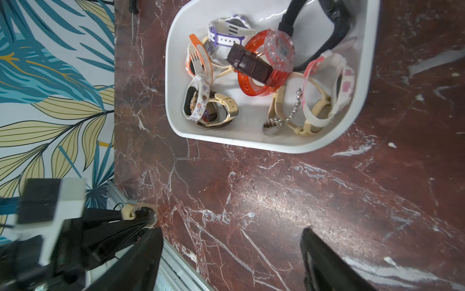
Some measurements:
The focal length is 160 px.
Looking down the gripper's axis, the fingertips are behind the box at <251, 144> by 3.2in.
To face the box at <251, 144> head-on, the hand should translate 0.9in right and 0.6in up.
